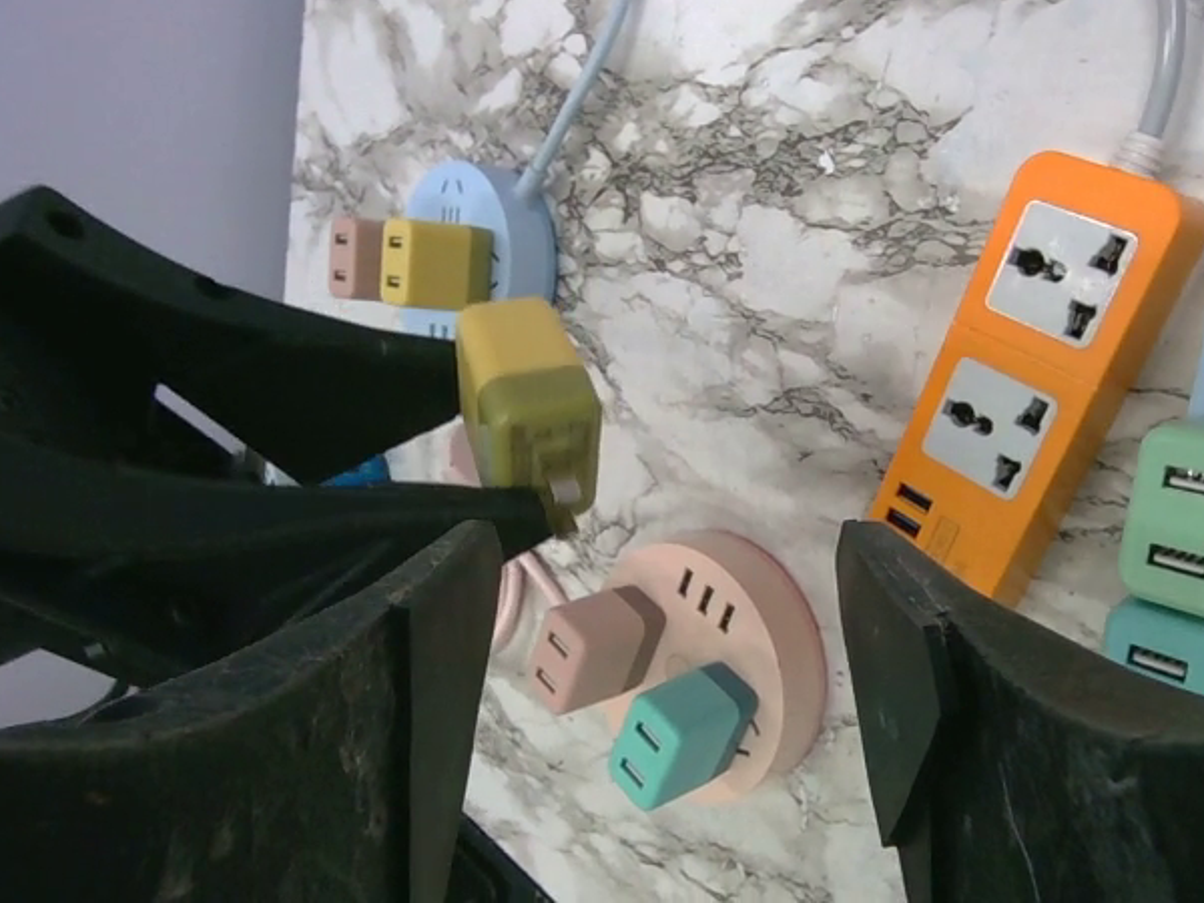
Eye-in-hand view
[request] Turn this picture upside down. Is the orange power strip then on the left or right of the teal cube-shaped plug adapter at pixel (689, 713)?
[reply] left
[request] Horizontally speaking, is the orange power strip between the teal cube-shaped plug adapter and the right edge of the image?
[reply] yes
